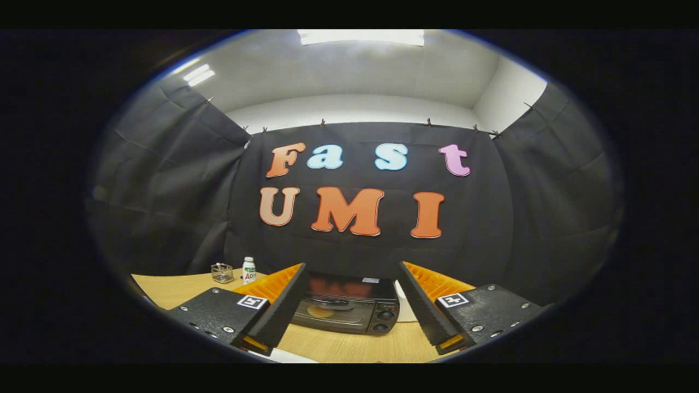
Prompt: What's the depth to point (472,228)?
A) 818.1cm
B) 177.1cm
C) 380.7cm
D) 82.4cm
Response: D

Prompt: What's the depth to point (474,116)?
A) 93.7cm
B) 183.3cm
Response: B

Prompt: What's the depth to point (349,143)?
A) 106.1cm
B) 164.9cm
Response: A

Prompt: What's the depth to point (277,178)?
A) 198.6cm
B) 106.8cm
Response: B

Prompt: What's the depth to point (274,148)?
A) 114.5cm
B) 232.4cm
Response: A

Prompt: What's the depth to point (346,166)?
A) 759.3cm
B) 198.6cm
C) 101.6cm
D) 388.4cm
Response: C

